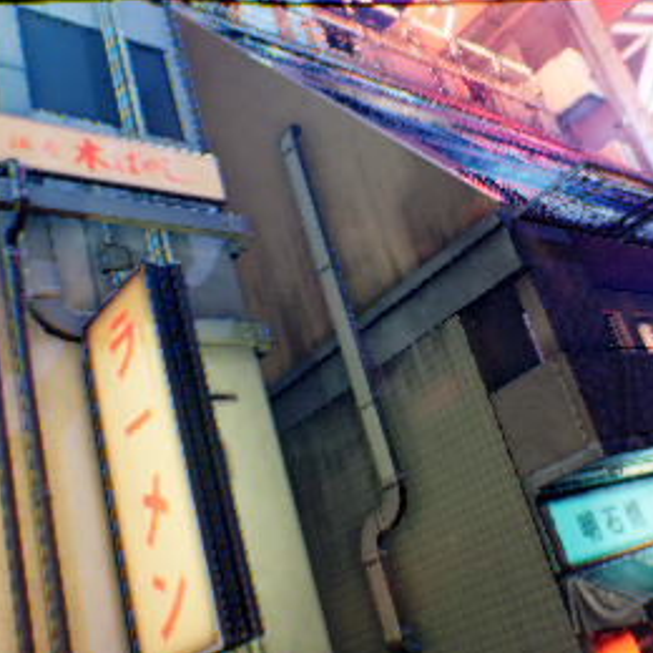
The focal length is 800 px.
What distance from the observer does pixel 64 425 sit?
8.32m

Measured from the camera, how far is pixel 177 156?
10436 mm

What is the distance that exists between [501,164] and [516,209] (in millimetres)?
4683

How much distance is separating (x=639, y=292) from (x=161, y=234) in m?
8.20

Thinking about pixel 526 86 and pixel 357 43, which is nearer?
pixel 357 43

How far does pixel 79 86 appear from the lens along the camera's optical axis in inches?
416

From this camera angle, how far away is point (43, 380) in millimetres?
8428

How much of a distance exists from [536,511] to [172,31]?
8256 mm

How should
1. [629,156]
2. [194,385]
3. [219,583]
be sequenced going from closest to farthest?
[219,583]
[194,385]
[629,156]

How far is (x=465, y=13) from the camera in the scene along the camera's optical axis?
126 ft

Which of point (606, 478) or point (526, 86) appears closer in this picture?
point (606, 478)

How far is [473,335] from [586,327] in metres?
1.40

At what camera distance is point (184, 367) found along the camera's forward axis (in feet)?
24.3

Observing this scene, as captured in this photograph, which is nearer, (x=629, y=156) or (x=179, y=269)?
(x=179, y=269)

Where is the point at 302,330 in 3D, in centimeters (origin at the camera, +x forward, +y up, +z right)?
(1230, -2, -27)

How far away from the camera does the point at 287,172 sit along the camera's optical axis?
12.8 m

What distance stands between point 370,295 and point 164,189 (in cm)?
301

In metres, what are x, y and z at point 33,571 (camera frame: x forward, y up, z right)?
(7.56, -2.07, -2.42)

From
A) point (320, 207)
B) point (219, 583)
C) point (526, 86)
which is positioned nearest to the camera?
point (219, 583)

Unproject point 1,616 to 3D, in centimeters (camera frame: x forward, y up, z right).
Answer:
(726, -234, -257)

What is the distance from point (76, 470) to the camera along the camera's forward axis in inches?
322

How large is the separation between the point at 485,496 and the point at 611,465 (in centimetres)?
152

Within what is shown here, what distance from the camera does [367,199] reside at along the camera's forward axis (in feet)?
36.9
